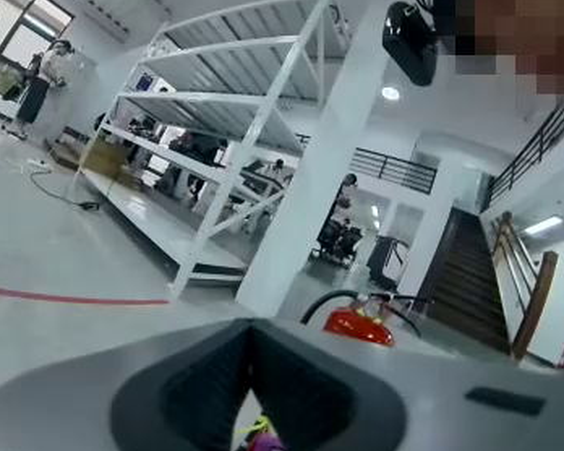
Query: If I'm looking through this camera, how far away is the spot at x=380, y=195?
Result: 720 cm.
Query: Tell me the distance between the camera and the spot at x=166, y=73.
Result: 205 cm.
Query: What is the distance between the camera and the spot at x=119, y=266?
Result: 98 cm.
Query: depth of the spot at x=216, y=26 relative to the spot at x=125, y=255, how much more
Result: 56 cm.
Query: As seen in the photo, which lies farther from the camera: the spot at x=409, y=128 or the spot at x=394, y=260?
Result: The spot at x=409, y=128.
